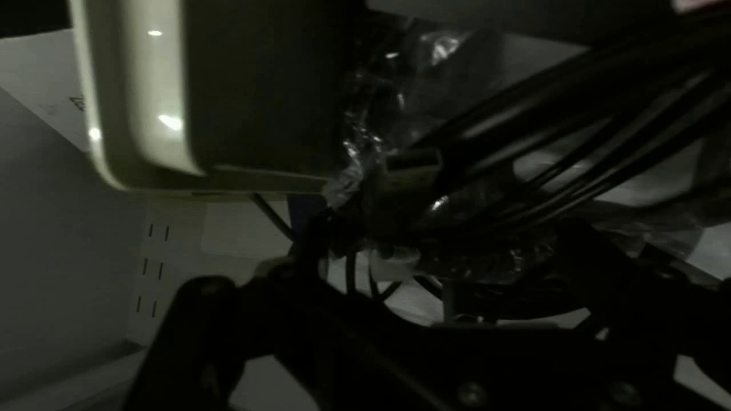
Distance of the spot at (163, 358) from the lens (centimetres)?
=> Around 8.2 centimetres.
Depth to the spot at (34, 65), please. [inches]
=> About 7.6 inches from the camera.
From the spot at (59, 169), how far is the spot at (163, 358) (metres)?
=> approx 0.352 metres
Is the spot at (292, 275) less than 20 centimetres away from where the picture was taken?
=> yes
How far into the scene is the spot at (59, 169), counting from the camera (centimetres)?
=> It's about 35.1 centimetres away.
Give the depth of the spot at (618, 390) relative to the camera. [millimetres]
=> Looks like 69 millimetres.
